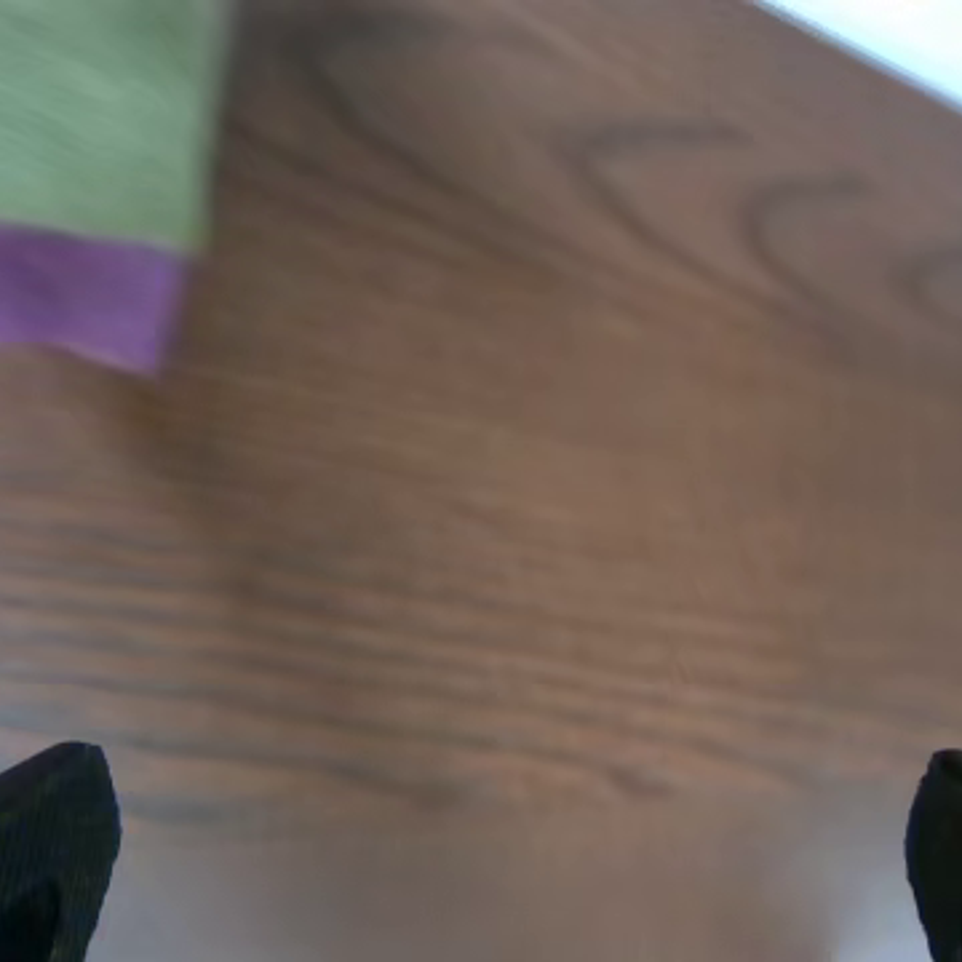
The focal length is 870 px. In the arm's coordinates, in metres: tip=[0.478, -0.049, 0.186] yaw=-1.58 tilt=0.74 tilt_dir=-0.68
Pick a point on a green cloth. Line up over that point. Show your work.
Green cloth: at (12, 110)
Spot straight below the gripper: (180, 645)
Error right in the picture ≈ -0.053 m
Error up in the picture ≈ 0.103 m
Picture right, in the arm's axes = (cos(yaw), sin(yaw)) = (cos(-1.58), sin(-1.58)) = (-0.009, -1.000)
Picture up, in the arm's axes = (-sin(yaw), cos(yaw)) = (1.000, -0.009)
Move = error right × picture right + error up × picture up = -0.053 × (-0.009, -1.000) + 0.103 × (1.000, -0.009) = (0.103, 0.052) m
Goal = tip + move = (0.478, -0.049) + (0.103, 0.052) = (0.581, 0.003) m
Distance to move = √(0.103² + 0.052²) = 0.115 m
Lined up before the move (within 0.02 m)? 0.115 ≥ 0.02, so no
